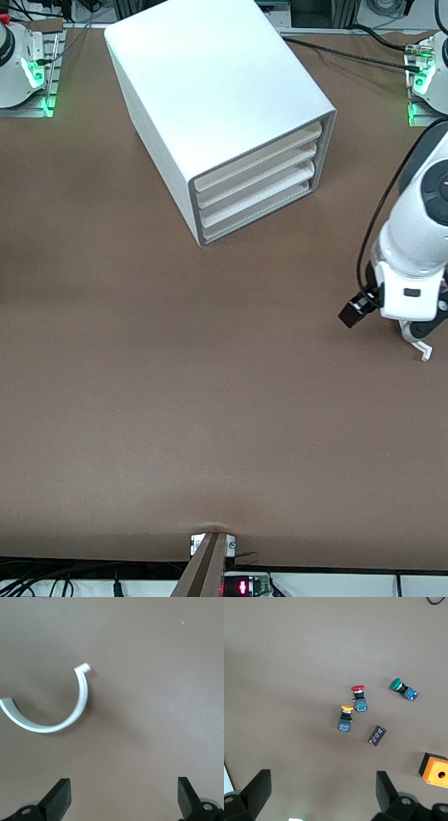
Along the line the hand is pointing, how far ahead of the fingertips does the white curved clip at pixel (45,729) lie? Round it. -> about 18 cm
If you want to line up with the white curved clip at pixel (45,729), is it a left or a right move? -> left
